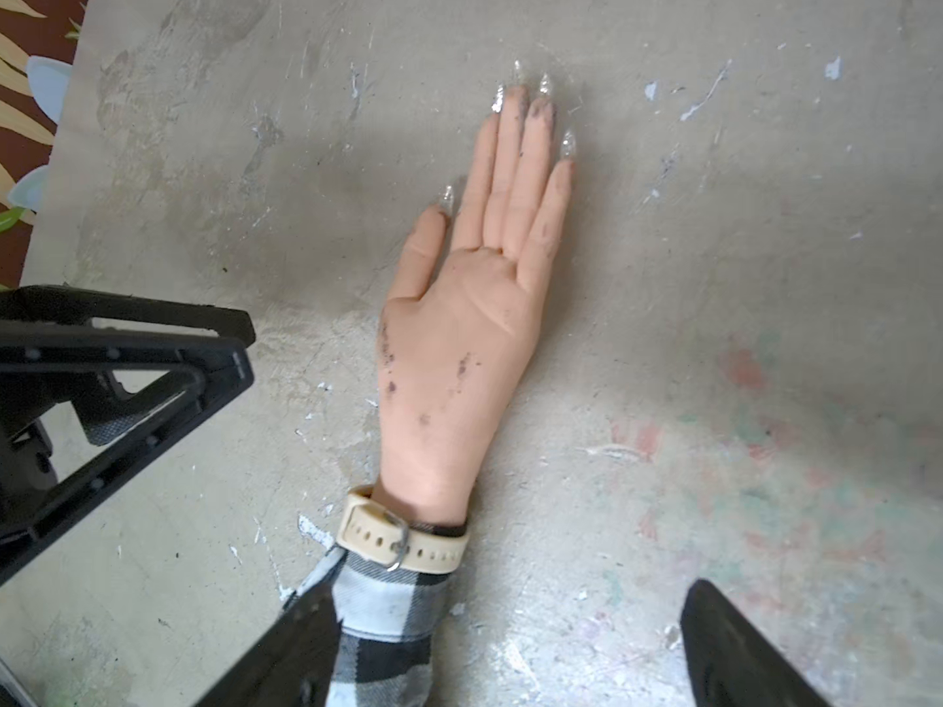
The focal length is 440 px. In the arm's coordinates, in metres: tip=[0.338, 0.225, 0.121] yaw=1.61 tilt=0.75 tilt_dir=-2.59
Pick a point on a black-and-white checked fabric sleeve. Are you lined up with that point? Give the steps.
Black-and-white checked fabric sleeve: pixel (388, 606)
Going straight down, the gripper lands at: (612, 521)
Offset right in the picture ≈ -0.081 m
Offset up in the picture ≈ -0.030 m
Picture right, in the arm's axes = (cos(yaw), sin(yaw)) = (cos(1.61), sin(1.61)) = (-0.039, 0.999)
Picture up, in the arm's axes = (-sin(yaw), cos(yaw)) = (-0.999, -0.039)
Move = offset right × picture right + offset up × picture up = -0.081 × (-0.039, 0.999) + (-0.030) × (-0.999, -0.039) = (0.033, -0.080) m
Goal = tip + move = (0.338, 0.225) + (0.033, -0.080) = (0.371, 0.145) m
Distance to move = √(0.033² + (-0.080)²) = 0.087 m
Lined up (within 0.02 m)? 0.087 ≥ 0.02, so no
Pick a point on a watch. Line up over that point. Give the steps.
Watch: pixel (375, 532)
Going straight down, the gripper lands at: (612, 521)
Offset right in the picture ≈ -0.084 m
Offset up in the picture ≈ -0.002 m
Picture right, in the arm's axes = (cos(yaw), sin(yaw)) = (cos(1.61), sin(1.61)) = (-0.039, 0.999)
Picture up, in the arm's axes = (-sin(yaw), cos(yaw)) = (-0.999, -0.039)
Move = offset right × picture right + offset up × picture up = -0.084 × (-0.039, 0.999) + (-0.002) × (-0.999, -0.039) = (0.005, -0.084) m
Goal = tip + move = (0.338, 0.225) + (0.005, -0.084) = (0.343, 0.141) m
Distance to move = √(0.005² + (-0.084)²) = 0.084 m
Lined up already (within 0.02 m)? 0.084 ≥ 0.02, so no
